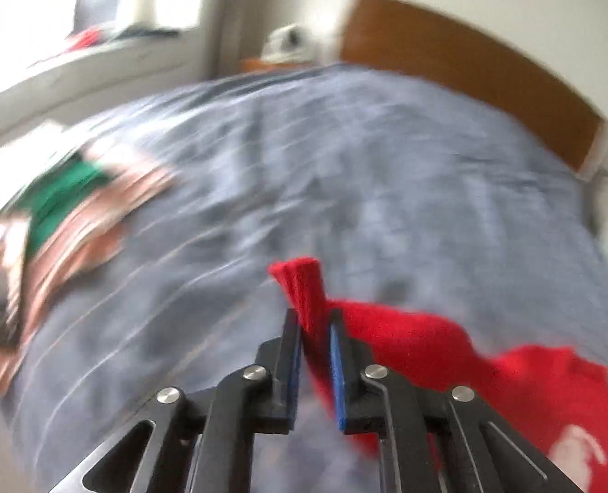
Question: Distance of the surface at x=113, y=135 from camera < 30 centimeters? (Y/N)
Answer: N.

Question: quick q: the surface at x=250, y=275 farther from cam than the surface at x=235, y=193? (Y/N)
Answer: N.

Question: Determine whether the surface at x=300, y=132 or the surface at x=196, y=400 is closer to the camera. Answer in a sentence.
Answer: In the comparison between the surface at x=300, y=132 and the surface at x=196, y=400, the closer to the camera is the surface at x=196, y=400.

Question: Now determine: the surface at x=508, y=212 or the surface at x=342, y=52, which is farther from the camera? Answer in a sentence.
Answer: As for the surface at x=508, y=212 and the surface at x=342, y=52, the farther away is the surface at x=342, y=52.

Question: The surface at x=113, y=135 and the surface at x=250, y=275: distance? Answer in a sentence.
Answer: Measured point to point, the surface at x=113, y=135 and the surface at x=250, y=275 are 40.4 centimeters apart.

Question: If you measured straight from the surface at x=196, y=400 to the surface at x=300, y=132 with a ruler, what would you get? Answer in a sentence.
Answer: The segment joining the surface at x=196, y=400 and the surface at x=300, y=132 has a length of 52.2 centimeters.

